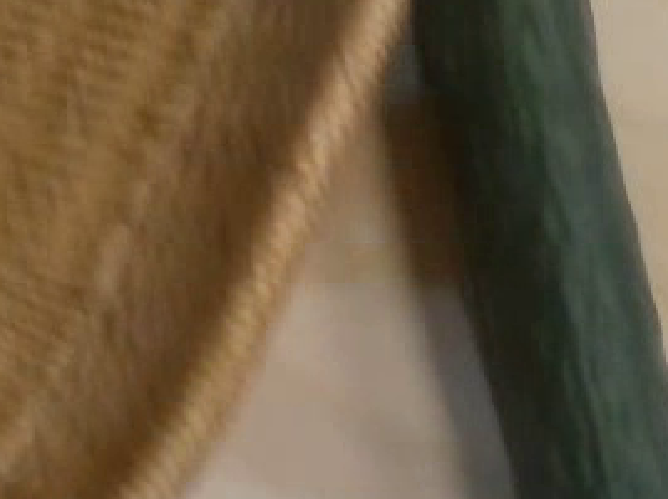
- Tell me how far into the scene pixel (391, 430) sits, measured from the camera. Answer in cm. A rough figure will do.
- Pixel (391, 430) lies at roughly 31 centimetres from the camera.
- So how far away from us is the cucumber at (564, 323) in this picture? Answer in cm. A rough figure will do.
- The range from the camera to the cucumber at (564, 323) is 29 centimetres.
